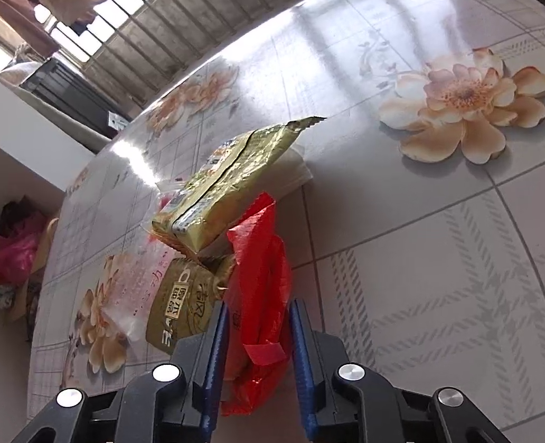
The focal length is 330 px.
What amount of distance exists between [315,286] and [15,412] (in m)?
1.50

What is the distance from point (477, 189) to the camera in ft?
0.43

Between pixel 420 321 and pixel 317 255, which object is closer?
pixel 420 321

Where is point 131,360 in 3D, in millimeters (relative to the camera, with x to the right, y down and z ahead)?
(-103, 101, 206)

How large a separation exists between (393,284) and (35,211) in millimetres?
1382

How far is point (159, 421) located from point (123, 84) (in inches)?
103.43

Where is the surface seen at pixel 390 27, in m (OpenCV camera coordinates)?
(0.101, -0.165, 0.226)

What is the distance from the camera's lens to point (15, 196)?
3.313 ft

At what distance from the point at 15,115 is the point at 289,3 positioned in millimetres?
1683

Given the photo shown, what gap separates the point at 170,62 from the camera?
2094 mm

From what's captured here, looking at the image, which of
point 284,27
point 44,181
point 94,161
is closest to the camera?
point 284,27

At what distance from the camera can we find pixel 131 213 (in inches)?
12.33

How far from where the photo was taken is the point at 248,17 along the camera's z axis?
6.259ft

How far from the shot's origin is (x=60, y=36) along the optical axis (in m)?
1.69

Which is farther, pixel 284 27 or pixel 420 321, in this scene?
pixel 284 27

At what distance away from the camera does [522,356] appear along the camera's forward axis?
8.7 cm

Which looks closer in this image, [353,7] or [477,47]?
[477,47]

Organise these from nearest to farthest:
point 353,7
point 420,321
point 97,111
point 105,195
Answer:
point 420,321 → point 353,7 → point 105,195 → point 97,111

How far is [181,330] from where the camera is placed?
0.14 metres

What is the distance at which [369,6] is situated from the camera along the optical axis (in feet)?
0.85

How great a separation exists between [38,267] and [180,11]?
1826mm

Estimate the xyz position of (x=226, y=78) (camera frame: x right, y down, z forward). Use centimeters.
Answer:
(-5.0, -16.1, 33.9)

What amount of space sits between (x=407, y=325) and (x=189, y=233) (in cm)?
10.8
